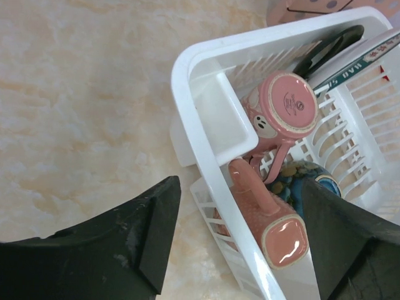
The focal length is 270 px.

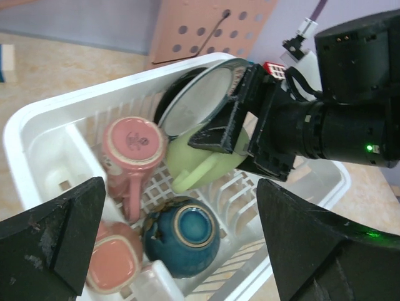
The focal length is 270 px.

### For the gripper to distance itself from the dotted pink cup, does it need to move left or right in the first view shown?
left

